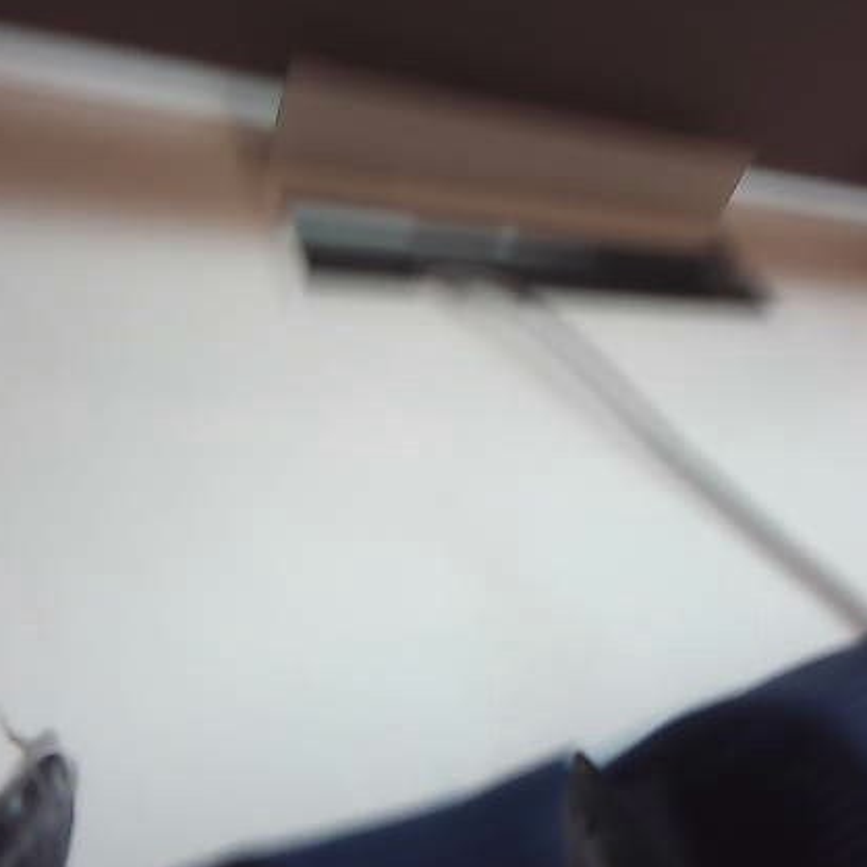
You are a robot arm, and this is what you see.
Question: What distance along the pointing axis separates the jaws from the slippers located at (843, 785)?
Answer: 11.3 centimeters

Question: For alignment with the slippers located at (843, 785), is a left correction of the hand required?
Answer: No

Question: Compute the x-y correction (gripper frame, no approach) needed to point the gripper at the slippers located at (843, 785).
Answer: 12.8 centimeters right and 13.5 centimeters down

